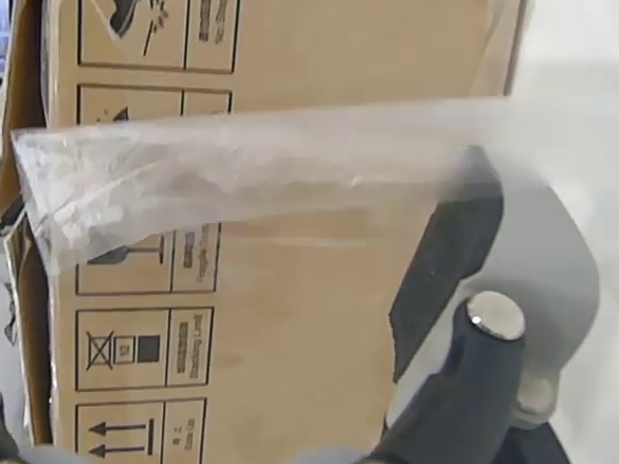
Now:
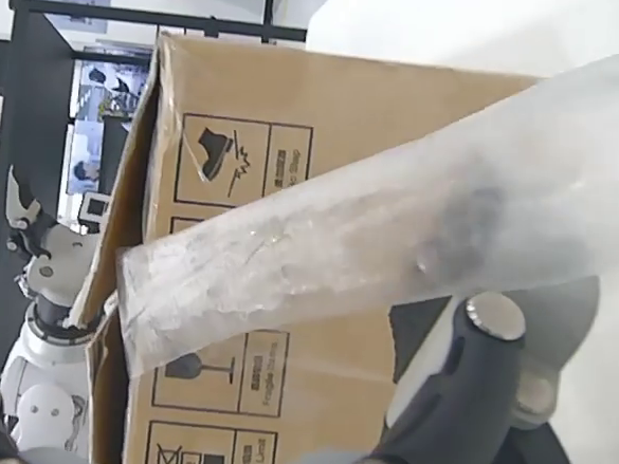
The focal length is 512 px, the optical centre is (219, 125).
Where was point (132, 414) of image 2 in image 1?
[56, 309]
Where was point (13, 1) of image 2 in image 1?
out of view
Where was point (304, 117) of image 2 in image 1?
out of view
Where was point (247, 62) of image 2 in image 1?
out of view
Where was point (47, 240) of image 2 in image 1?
out of view
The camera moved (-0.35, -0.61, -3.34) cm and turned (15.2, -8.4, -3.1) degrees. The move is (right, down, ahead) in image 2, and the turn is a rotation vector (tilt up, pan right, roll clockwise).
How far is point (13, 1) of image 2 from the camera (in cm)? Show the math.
Same point in image 1: out of view, so can't triangulate
Depth ≈ 84.1 cm
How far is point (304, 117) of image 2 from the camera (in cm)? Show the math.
Same point in image 1: out of view, so can't triangulate
Depth ≈ 17.8 cm
